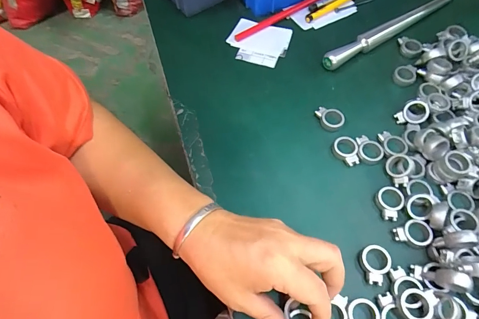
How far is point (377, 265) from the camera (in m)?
0.282
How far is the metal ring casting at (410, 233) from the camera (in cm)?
30.0
